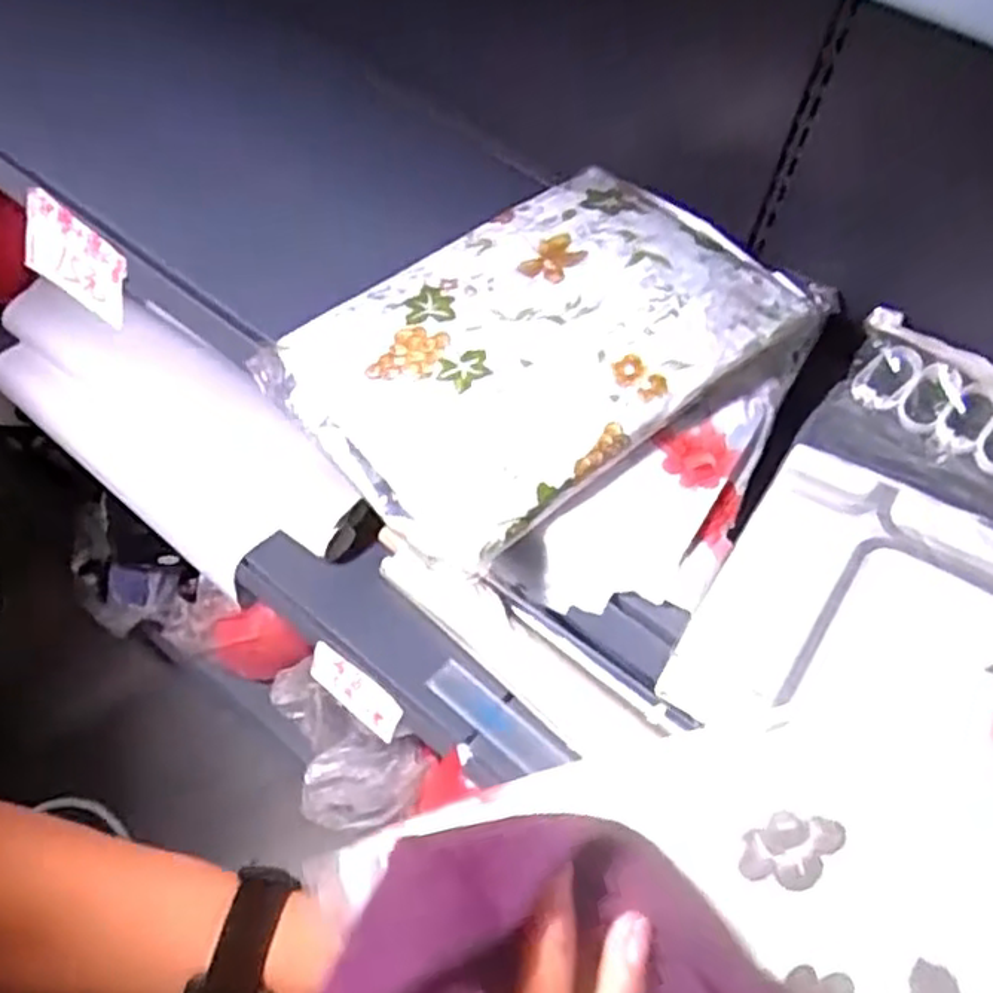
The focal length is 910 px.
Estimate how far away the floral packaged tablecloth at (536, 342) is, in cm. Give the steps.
Edges: (347, 479), (707, 223)
Actual size ≈ 32.4 cm
Size in pixels = √((707 − 347)² + (479 − 223)²) = 442 px
Distance = focal length × actual size / size in pixels = 910 × 32.4 / 442 = 66.7 cm
